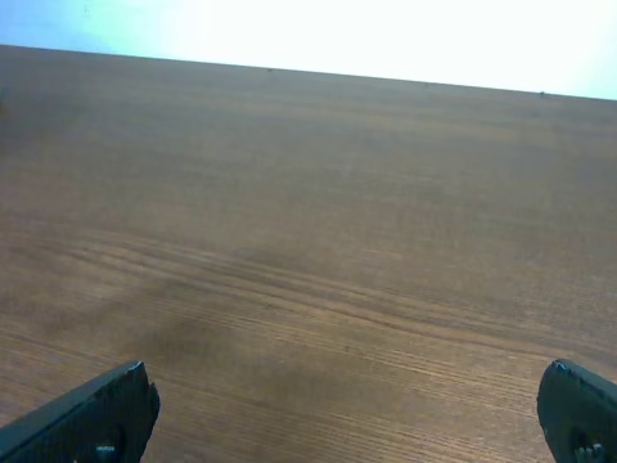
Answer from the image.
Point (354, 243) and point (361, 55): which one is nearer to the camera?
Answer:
point (354, 243)
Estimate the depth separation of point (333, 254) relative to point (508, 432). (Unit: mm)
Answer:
113
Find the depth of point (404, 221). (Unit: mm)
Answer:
355
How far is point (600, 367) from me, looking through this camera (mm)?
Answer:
242
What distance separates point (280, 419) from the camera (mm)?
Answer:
236
